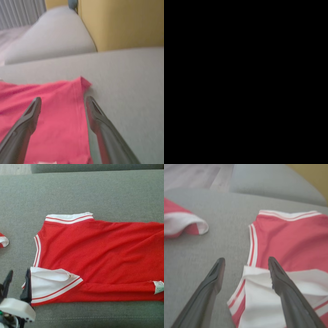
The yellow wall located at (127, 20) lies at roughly 0.510 metres from the camera.
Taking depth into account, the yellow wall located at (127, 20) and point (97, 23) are 0.181 metres apart.
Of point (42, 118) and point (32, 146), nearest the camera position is point (32, 146).
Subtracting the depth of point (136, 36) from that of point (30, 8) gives 2.538 metres.
